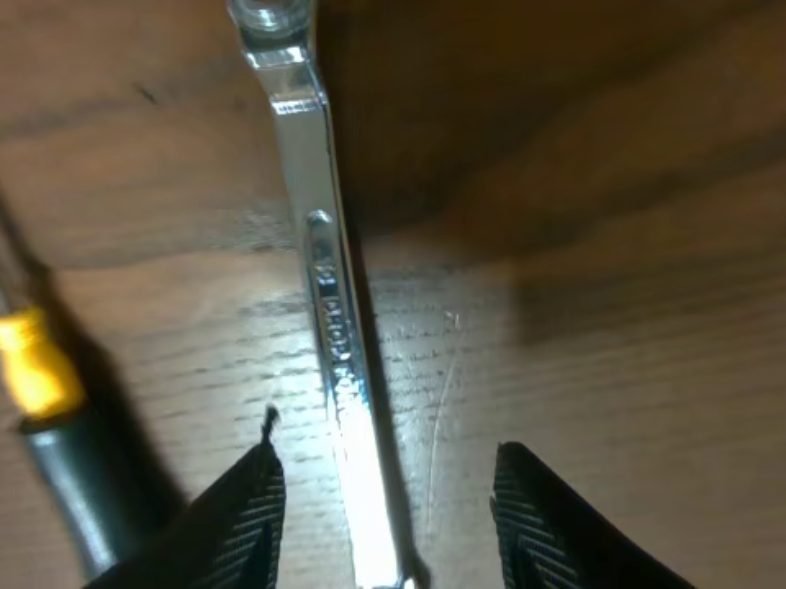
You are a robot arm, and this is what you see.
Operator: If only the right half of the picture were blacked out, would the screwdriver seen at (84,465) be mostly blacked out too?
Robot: No.
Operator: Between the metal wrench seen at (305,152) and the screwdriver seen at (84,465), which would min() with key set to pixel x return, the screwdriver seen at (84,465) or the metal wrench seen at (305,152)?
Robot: The screwdriver.
